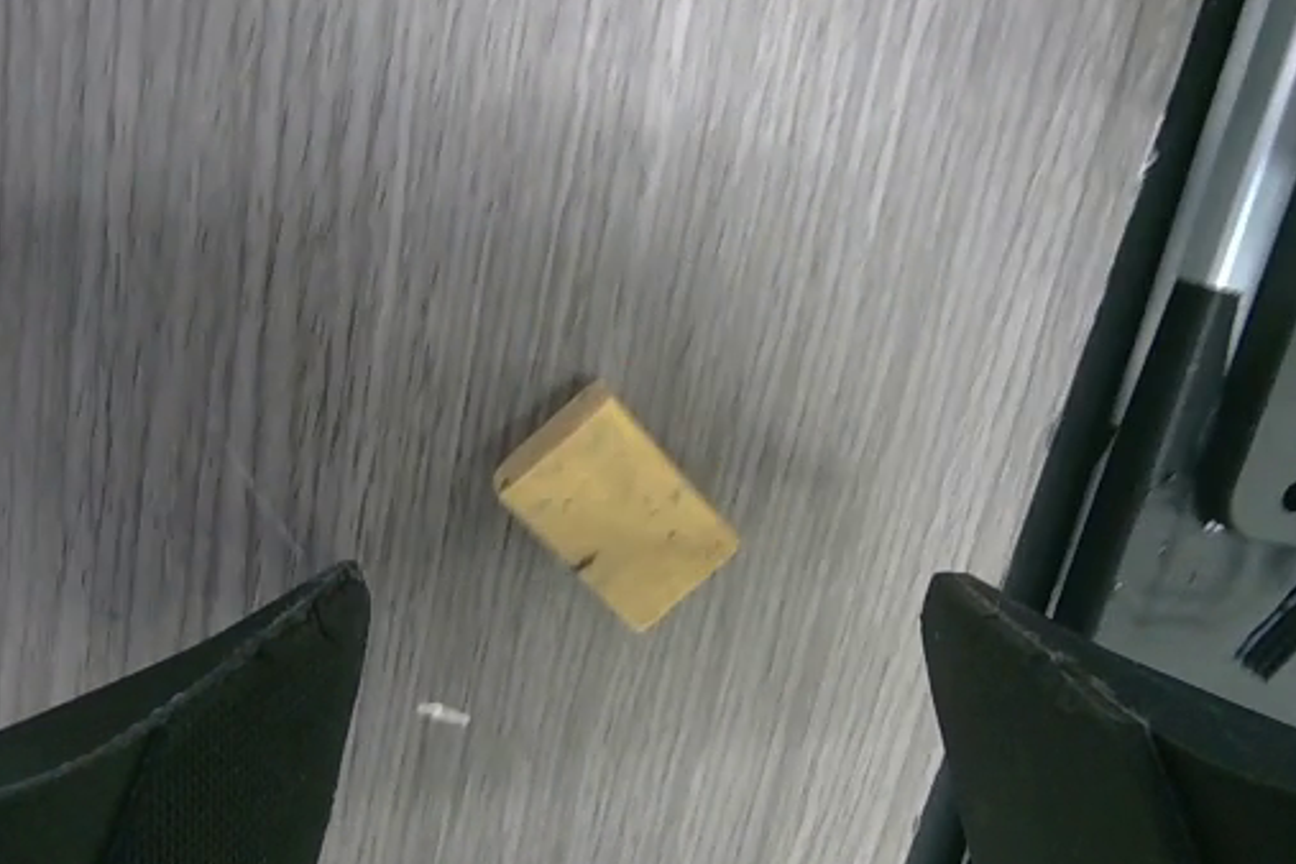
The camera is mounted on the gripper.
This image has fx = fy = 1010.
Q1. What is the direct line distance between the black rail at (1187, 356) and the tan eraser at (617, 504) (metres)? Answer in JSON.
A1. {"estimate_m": 0.111}

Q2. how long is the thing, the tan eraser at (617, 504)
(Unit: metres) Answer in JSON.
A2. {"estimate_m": 0.034}

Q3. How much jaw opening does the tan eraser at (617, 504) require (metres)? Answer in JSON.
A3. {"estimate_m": 0.022}

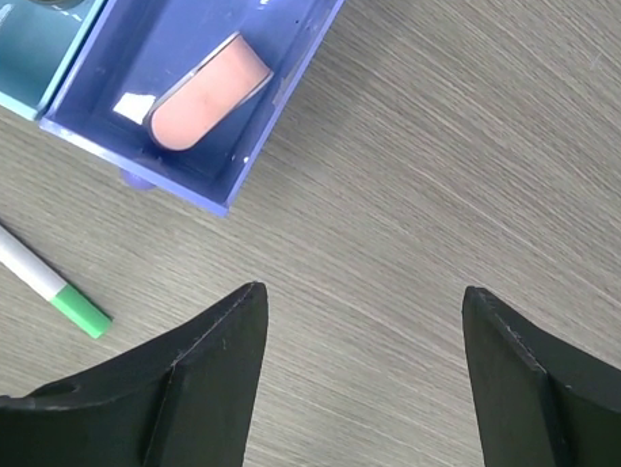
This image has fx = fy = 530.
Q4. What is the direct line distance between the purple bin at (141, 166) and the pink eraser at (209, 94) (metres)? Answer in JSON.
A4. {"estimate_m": 0.054}

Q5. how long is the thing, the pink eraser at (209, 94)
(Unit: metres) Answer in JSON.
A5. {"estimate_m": 0.062}

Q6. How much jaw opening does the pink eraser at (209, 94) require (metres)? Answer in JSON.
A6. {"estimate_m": 0.025}

